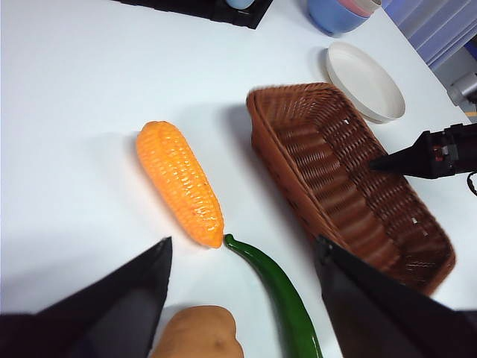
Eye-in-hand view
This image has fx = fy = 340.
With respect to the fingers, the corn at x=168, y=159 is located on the left.
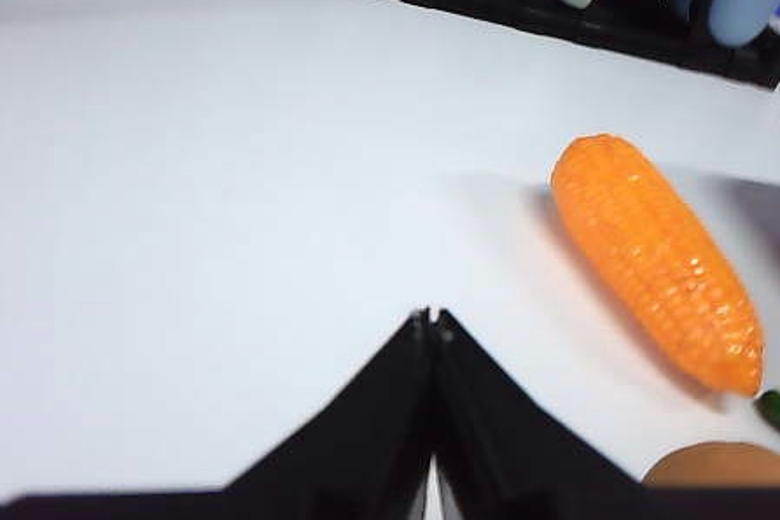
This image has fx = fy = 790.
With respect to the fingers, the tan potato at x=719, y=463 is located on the right.
